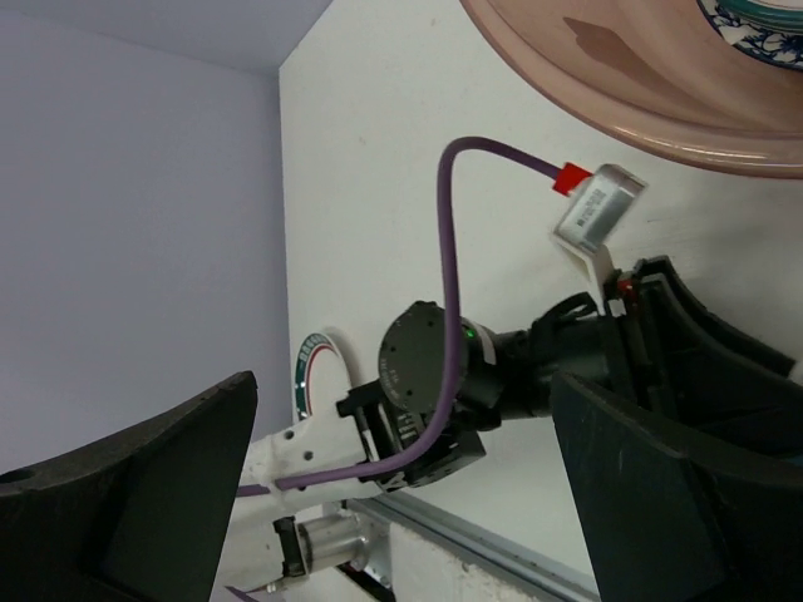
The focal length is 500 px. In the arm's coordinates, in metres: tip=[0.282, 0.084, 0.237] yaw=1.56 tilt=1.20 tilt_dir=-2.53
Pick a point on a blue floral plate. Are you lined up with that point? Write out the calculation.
Blue floral plate: pixel (779, 49)
Spot straight below the gripper: (719, 350)
Offset right in the picture ≈ 0.031 m
Offset up in the picture ≈ 0.147 m
Picture right, in the arm's axes = (cos(yaw), sin(yaw)) = (cos(1.56), sin(1.56)) = (0.011, 1.000)
Picture up, in the arm's axes = (-sin(yaw), cos(yaw)) = (-1.000, 0.011)
Move = offset right × picture right + offset up × picture up = 0.031 × (0.011, 1.000) + 0.147 × (-1.000, 0.011) = (-0.147, 0.033) m
New position = tip + move = (0.282, 0.084) + (-0.147, 0.033) = (0.135, 0.117) m
Length of the move = √((-0.147)² + 0.033²) = 0.151 m
Lined up (within 0.02 m)? 0.151 ≥ 0.02, so no
